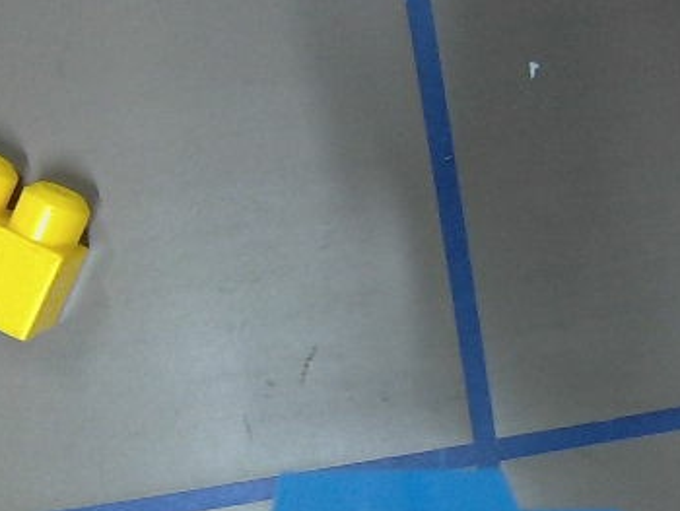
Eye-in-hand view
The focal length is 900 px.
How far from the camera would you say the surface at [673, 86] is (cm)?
approx. 36.0 cm
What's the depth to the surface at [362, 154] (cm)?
approx. 37.1 cm
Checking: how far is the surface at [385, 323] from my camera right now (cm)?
approx. 38.0 cm
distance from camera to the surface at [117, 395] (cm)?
approx. 39.0 cm
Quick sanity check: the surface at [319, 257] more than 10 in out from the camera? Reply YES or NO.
YES
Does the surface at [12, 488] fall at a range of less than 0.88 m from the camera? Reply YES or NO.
YES
